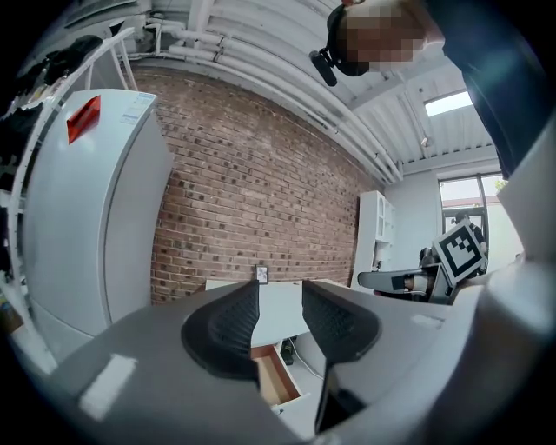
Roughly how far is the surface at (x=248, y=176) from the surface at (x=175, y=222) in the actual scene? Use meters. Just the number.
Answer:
0.622
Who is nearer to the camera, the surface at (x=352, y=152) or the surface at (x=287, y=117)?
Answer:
surface at (x=287, y=117)
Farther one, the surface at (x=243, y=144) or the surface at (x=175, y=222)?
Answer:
surface at (x=243, y=144)
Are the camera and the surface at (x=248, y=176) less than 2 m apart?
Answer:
Yes
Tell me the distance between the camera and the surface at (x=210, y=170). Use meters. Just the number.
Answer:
0.845
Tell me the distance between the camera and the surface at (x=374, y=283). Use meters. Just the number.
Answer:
0.159
